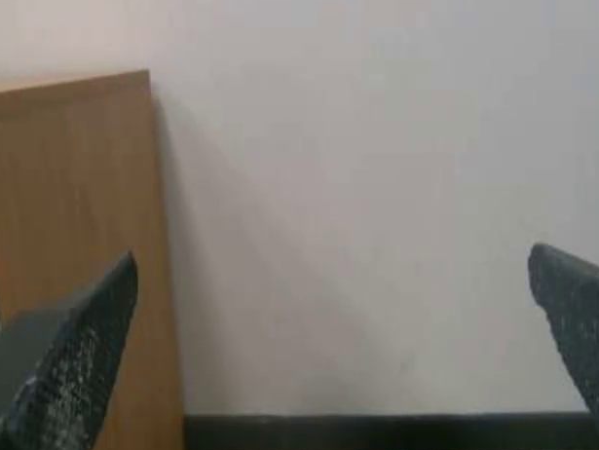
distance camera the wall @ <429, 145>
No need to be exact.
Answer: about 638 mm
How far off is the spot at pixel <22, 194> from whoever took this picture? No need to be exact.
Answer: about 348 mm
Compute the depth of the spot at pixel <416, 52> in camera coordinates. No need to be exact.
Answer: about 614 mm
